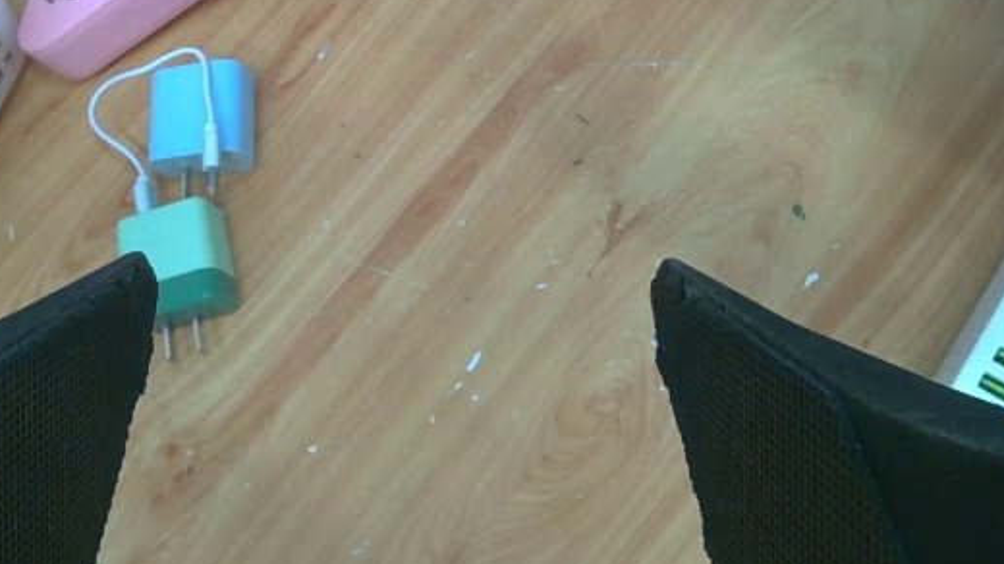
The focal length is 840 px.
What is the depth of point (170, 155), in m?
0.342
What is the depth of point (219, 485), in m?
0.320
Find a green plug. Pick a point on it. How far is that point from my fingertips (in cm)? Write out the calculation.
Where the fingertips would meet: pixel (398, 271), depth ≈ 14.9 cm
Green plug: pixel (180, 234), depth ≈ 33.0 cm
Ahead = object depth − fingertip depth = 33.0 − 14.9 = 18.1 cm
Right of the fingertips ≈ -8.7 cm
Down from the fingertips ≈ 0.8 cm
Total distance = √(ahead² + right² + down²) = √(18.1² + (-8.7)² + 0.8²) = 20.1 cm
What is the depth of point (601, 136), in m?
0.334
